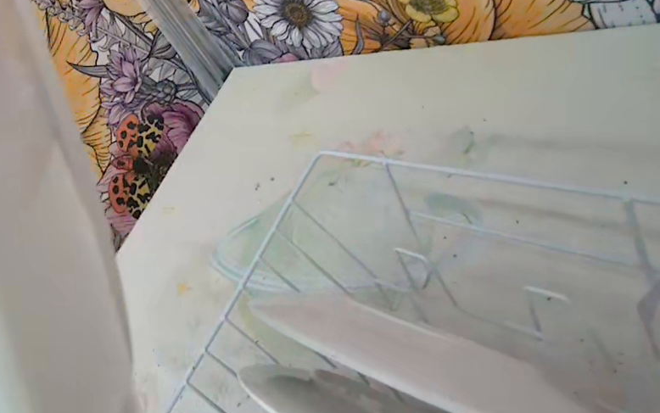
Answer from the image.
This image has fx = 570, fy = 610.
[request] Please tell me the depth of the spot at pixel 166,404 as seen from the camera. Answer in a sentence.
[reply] In camera coordinates, the spot at pixel 166,404 has a depth of 55.2 cm.
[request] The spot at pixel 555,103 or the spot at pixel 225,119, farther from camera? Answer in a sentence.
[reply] Depth comparison of the spot at pixel 555,103 and the spot at pixel 225,119: the farther is the spot at pixel 225,119.
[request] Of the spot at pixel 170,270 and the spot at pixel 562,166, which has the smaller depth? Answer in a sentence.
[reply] Between the spot at pixel 170,270 and the spot at pixel 562,166, the lens is nearest to the spot at pixel 562,166.
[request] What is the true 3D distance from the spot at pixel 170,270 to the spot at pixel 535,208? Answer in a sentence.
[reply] From the spot at pixel 170,270 to the spot at pixel 535,208 it is 37.2 cm.
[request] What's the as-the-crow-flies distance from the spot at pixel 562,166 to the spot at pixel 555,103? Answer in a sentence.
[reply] A string stretched from the spot at pixel 562,166 to the spot at pixel 555,103 would measure 6.8 cm.
